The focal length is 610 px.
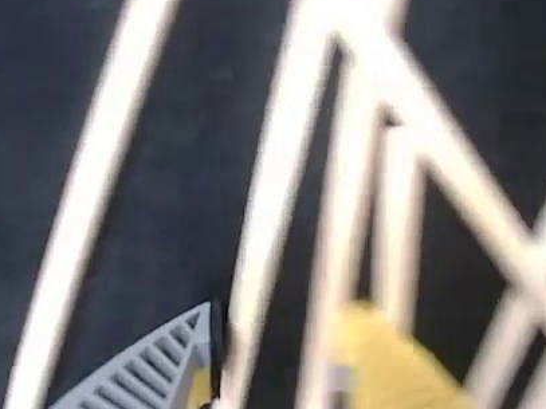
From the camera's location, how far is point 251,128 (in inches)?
4.55

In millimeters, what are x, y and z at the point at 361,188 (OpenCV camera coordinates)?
(17, -3, 118)

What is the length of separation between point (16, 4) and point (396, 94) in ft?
0.229

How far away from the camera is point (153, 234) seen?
0.120m

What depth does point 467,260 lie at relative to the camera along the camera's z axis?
120mm

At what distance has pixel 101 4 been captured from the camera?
109 mm

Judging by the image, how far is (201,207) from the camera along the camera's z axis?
119 millimetres

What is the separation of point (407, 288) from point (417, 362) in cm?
1.7

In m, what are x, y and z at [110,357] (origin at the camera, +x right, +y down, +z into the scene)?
(-0.034, 0.032, 0.126)

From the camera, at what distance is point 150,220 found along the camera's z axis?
0.120 m

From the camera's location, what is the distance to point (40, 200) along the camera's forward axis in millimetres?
118

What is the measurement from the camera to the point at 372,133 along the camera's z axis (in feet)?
0.379

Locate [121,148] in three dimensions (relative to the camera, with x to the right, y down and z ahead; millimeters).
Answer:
(-29, -11, 116)

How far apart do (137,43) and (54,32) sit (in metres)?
0.015

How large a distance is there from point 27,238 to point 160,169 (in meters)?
0.030

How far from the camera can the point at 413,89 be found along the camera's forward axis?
11.3 centimetres

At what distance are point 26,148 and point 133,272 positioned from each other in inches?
1.25
